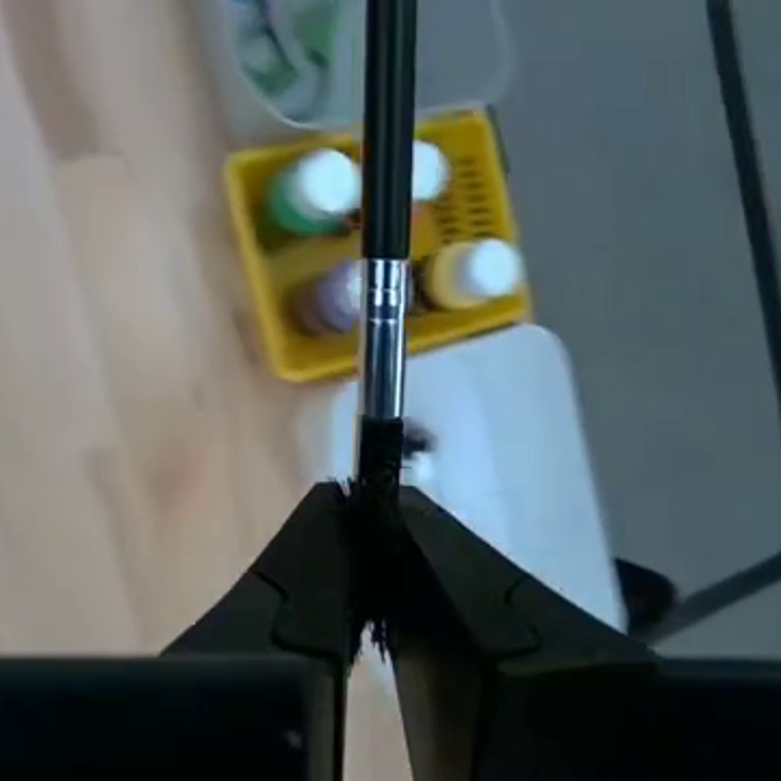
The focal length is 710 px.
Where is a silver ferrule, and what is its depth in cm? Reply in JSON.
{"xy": [389, 272], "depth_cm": 9.3}
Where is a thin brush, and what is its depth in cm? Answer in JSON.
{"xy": [389, 120], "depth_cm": 9.1}
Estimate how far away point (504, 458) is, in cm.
44.9
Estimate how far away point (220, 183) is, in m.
0.394
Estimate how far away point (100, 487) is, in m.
0.375
